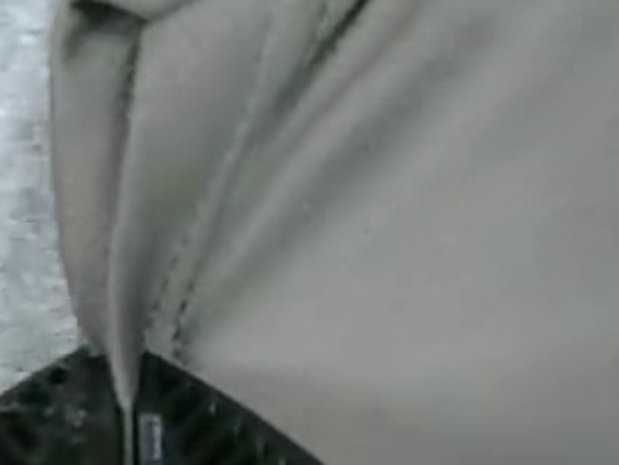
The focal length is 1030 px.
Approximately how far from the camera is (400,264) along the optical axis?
0.456ft

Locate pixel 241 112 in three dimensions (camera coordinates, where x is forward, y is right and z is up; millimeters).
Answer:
(127, -8, 15)

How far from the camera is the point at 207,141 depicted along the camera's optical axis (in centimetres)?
12.8

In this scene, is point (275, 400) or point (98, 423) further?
point (275, 400)

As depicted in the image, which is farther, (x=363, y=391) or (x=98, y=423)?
(x=363, y=391)

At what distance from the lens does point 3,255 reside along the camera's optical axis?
14.4 cm

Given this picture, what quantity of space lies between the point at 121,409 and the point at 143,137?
1.34 inches

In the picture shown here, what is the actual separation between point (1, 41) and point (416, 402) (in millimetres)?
75

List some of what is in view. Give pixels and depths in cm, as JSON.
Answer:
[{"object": "cloth", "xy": [545, 286], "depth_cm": 14.2}]

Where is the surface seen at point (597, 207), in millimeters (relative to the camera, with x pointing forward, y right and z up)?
(139, 37, 3)

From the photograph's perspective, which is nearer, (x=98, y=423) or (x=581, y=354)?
(x=98, y=423)

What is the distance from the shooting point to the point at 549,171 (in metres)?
0.14

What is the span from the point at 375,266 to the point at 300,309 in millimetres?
12

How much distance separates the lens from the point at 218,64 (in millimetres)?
124

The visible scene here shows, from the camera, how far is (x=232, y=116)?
0.417ft

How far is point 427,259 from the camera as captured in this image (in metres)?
0.14

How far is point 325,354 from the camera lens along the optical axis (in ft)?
0.47

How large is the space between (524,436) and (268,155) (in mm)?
56
